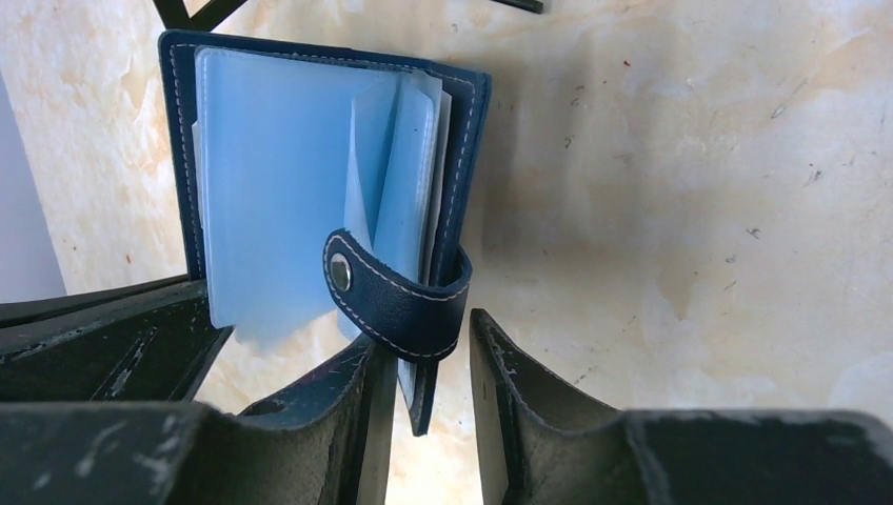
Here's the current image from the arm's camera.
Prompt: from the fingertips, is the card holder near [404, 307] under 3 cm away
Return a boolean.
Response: false

